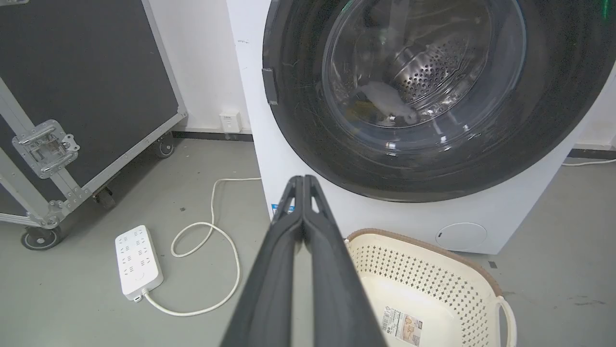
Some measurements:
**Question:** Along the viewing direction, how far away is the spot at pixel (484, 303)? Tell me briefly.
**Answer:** Approximately 17.1 inches.

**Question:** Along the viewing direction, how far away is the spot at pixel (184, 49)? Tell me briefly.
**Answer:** Approximately 40.0 inches.

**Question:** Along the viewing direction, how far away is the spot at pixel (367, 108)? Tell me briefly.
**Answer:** Approximately 18.5 inches.

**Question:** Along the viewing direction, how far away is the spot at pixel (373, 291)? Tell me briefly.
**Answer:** Approximately 22.6 inches.

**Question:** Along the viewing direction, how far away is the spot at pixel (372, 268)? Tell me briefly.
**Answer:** Approximately 23.6 inches.

